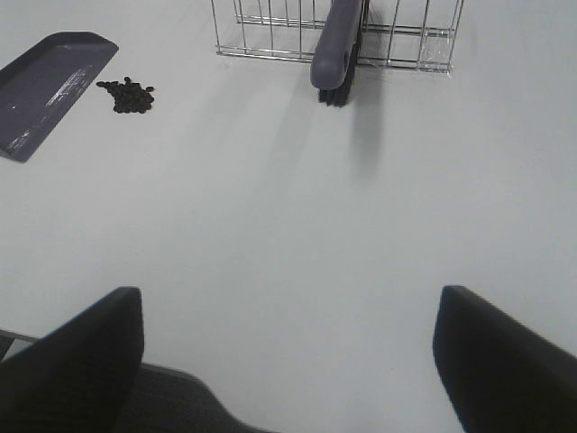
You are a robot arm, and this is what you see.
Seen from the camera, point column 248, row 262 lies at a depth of 15.6 in.
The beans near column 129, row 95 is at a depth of 21.3 in.
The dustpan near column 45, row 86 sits 21.8 in from the camera.
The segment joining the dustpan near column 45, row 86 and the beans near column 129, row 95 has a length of 4.2 in.
